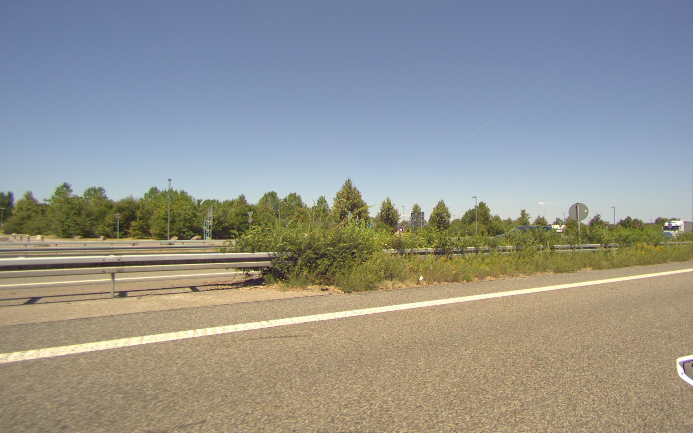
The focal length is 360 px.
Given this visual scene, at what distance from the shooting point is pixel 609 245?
15479mm

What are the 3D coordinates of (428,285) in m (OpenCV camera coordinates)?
(1.80, 1.45, 8.02)

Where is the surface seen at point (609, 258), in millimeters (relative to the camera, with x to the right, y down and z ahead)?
(9647, 1408, 13164)

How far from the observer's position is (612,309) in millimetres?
6208

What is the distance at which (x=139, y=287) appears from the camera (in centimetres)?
748

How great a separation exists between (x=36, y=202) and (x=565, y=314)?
3494 inches

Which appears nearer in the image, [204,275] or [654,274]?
[204,275]

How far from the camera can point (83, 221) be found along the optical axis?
135ft

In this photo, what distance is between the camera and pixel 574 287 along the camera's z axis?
8079 mm

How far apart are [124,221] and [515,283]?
147 feet

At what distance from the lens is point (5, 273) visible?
5.75m

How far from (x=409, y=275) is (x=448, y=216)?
215 feet

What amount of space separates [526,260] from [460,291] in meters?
4.98

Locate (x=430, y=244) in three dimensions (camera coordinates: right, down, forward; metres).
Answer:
(2.38, 0.70, 10.44)

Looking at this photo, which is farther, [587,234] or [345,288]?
[587,234]

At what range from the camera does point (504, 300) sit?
21.7ft

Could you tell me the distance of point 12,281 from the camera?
8.32 m

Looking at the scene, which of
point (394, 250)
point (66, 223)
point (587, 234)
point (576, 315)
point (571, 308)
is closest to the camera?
point (576, 315)

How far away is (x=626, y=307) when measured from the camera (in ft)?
20.5

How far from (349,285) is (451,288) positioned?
2.32 m

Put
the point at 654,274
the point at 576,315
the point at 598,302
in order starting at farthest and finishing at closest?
the point at 654,274, the point at 598,302, the point at 576,315

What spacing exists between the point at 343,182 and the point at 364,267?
47.6 metres

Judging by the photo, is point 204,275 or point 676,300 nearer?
point 676,300
